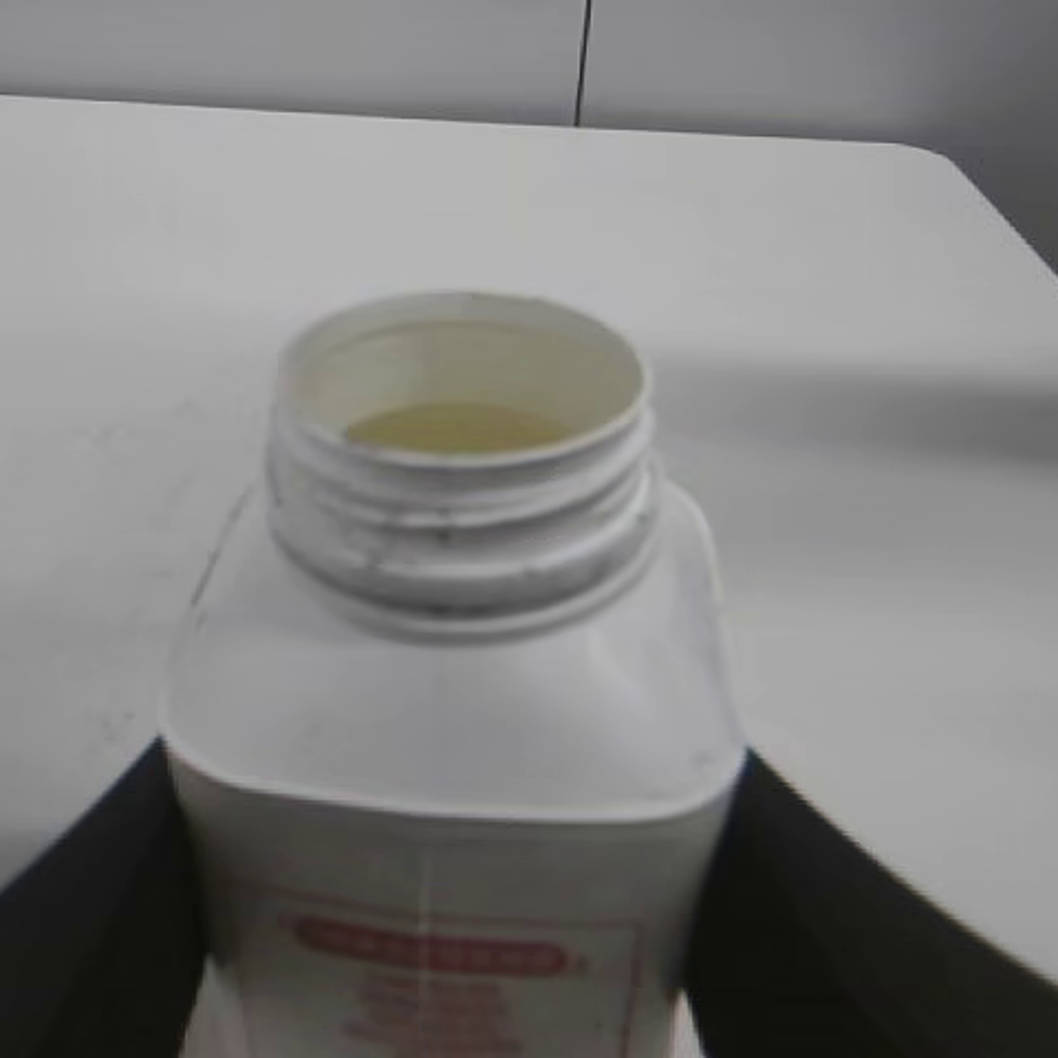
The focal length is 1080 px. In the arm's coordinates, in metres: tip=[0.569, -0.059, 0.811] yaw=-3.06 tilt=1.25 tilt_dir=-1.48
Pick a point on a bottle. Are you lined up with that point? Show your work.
Bottle: at (455, 739)
Spot straight below the gripper: (443, 813)
Offset right in the picture: about 0.000 m
Offset up in the picture: about -0.010 m (measured in the arm's xy plane; from this camera angle, the point appears above the landing spot)
Picture right, in the arm's axes = (cos(yaw), sin(yaw)) = (cos(-3.06), sin(-3.06)) = (-0.997, -0.082)
Picture up, in the arm's axes = (-sin(yaw), cos(yaw)) = (0.082, -0.997)
Move = offset right * picture right + offset up * picture up = 0.000 * (-0.997, -0.082) + (-0.010) * (0.082, -0.997) = (-0.001, 0.010) m
Target = tip + move = (0.569, -0.059) + (-0.001, 0.010) = (0.568, -0.049) m
Length of the move = sqrt((-0.001)^2 + 0.010^2) = 0.010 m
Lined up (within 0.02 m)? 0.010 < 0.02, so yes
